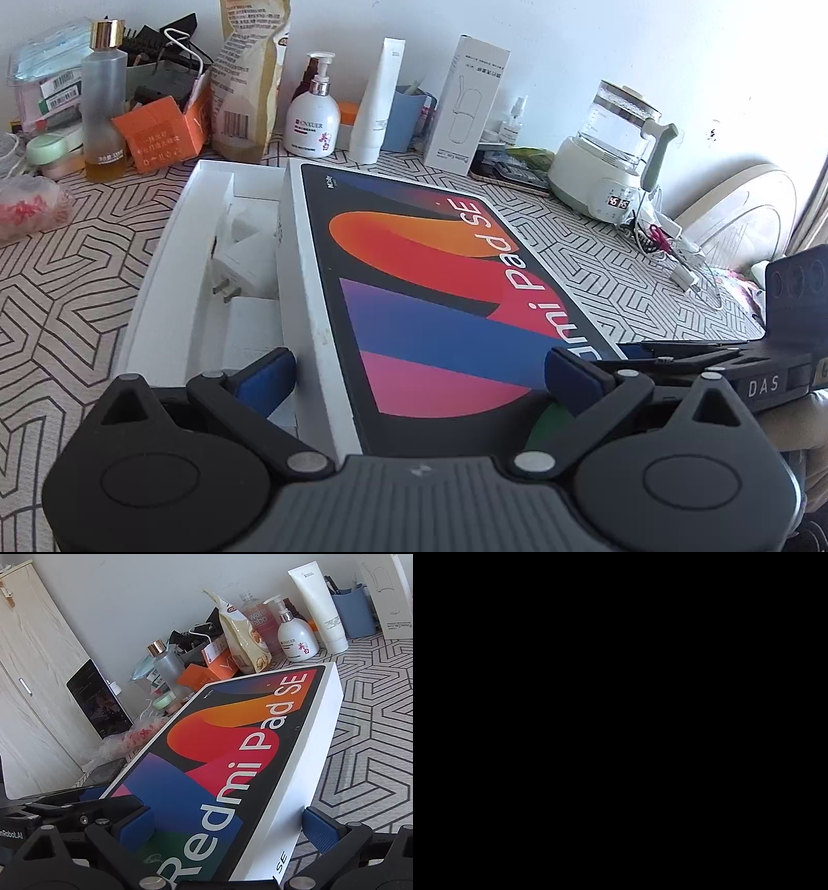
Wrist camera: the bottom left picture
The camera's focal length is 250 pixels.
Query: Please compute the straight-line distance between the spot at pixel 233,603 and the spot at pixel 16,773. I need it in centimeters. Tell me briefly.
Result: Straight line: 101.6 centimetres.
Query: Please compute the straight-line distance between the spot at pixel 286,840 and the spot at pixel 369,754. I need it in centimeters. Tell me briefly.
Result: Straight line: 16.6 centimetres.
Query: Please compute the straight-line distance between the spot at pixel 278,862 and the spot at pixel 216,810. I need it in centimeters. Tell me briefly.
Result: Straight line: 4.1 centimetres.
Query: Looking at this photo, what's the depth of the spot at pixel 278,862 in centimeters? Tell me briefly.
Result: 10.1 centimetres, roughly.
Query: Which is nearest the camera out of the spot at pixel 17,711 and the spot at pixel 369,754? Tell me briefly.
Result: That's the spot at pixel 369,754.
